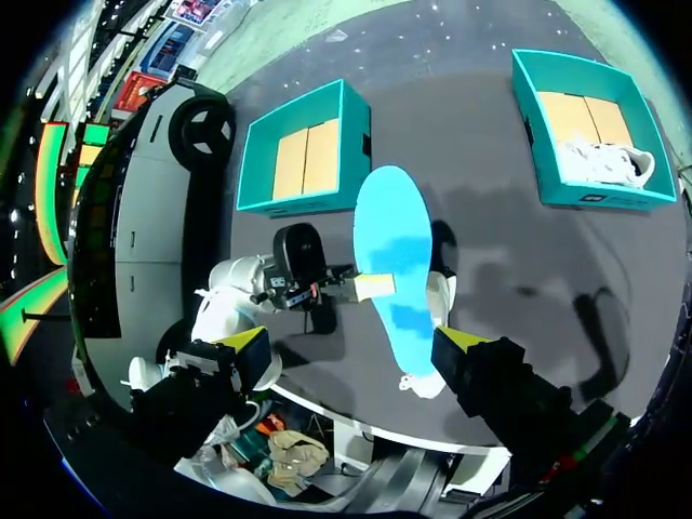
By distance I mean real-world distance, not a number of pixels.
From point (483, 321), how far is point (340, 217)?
16.81 inches

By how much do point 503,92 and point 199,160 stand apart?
2.765m

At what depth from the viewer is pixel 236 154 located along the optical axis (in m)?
2.278

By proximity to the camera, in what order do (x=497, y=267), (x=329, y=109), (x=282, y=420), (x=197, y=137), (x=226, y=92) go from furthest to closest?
(x=226, y=92) > (x=197, y=137) > (x=282, y=420) > (x=329, y=109) > (x=497, y=267)

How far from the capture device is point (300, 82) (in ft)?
6.000

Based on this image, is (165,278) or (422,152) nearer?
(422,152)

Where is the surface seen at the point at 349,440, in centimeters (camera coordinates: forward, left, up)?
(79.8, 0.7, -89.7)

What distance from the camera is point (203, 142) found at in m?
2.063

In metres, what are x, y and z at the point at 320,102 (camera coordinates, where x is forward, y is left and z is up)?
(0.525, 0.083, 0.397)

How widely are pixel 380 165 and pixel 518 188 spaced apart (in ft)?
1.083

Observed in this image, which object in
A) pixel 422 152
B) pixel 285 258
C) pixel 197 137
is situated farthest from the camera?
pixel 197 137

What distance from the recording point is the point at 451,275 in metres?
0.443

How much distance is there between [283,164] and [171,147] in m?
2.127

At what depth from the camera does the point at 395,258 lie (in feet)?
0.769

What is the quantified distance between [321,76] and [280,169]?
5.441 feet

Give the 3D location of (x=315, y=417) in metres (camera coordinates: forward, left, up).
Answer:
(1.550, 0.306, -1.436)

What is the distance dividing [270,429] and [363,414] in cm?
208.0

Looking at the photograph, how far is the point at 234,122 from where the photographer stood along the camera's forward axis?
2.415m

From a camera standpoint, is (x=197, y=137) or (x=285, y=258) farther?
(x=197, y=137)

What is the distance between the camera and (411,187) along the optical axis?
219 mm

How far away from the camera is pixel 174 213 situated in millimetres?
1876

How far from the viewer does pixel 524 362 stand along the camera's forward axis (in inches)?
13.50

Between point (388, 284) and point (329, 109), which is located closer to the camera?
point (388, 284)
